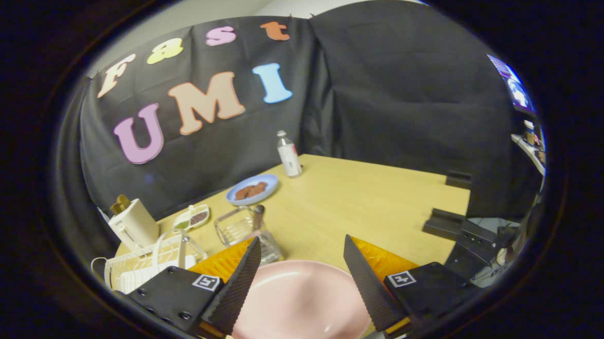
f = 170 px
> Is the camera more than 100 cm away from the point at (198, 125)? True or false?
false
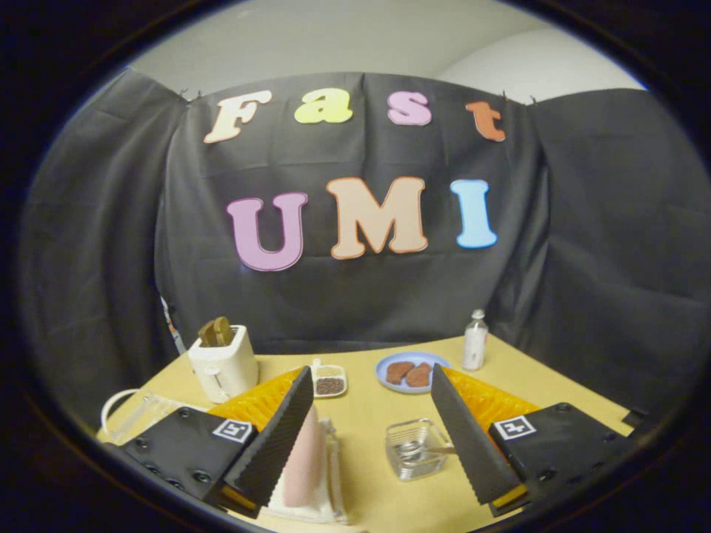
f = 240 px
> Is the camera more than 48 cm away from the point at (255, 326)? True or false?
true
